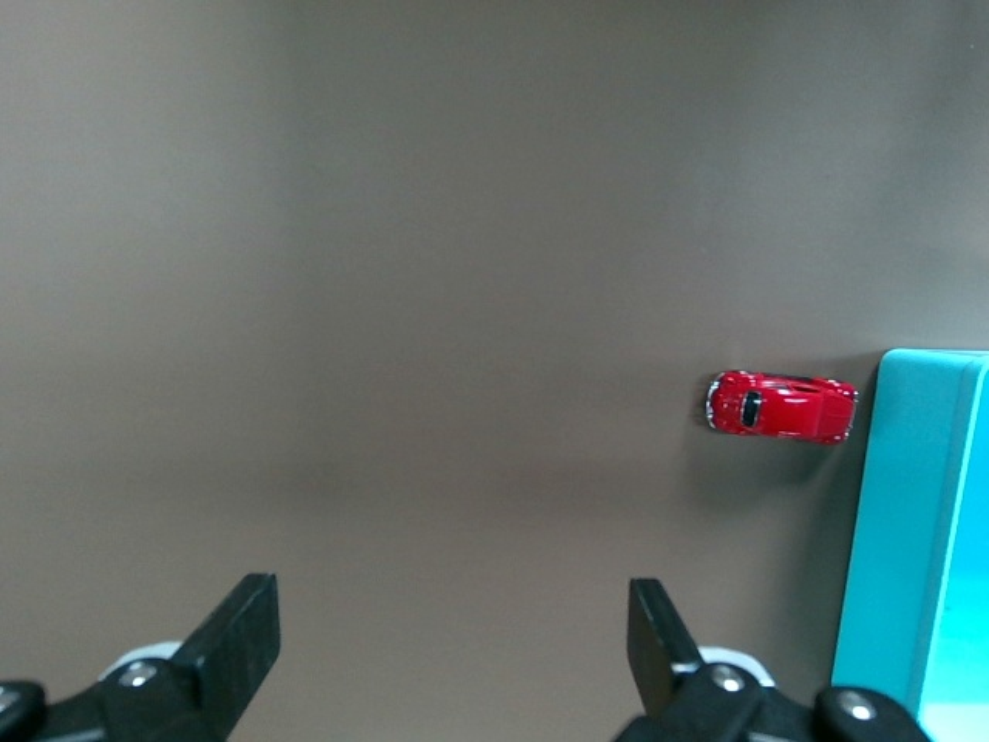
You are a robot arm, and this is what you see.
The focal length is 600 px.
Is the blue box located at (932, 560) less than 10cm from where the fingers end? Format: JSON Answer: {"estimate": false}
